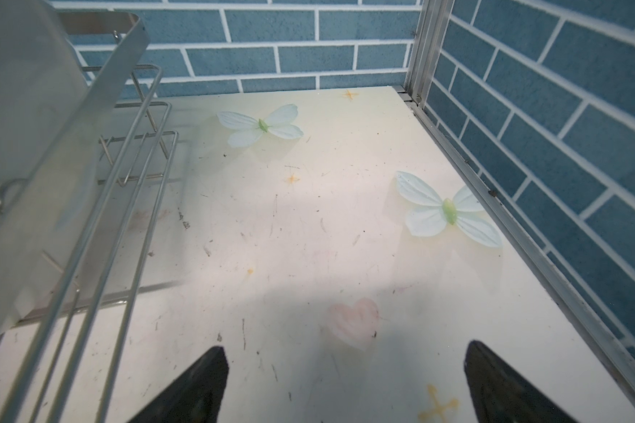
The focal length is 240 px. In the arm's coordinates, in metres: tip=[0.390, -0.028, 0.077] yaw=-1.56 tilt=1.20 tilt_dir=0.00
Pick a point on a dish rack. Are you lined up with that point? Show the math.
Dish rack: at (96, 22)
Where the gripper would land, going straight down: (335, 389)
Error right in the picture ≈ -0.194 m
Error up in the picture ≈ 0.210 m
Picture right, in the arm's axes = (cos(yaw), sin(yaw)) = (cos(-1.56), sin(-1.56)) = (0.011, -1.000)
Picture up, in the arm's axes = (-sin(yaw), cos(yaw)) = (1.000, 0.011)
Move = error right × picture right + error up × picture up = -0.194 × (0.011, -1.000) + 0.210 × (1.000, 0.011) = (0.208, 0.196) m
New position = tip + move = (0.390, -0.028) + (0.208, 0.196) = (0.598, 0.168) m
Length of the move = √(0.208² + 0.196²) = 0.286 m
Lined up (within 0.02 m)? 0.286 ≥ 0.02, so no
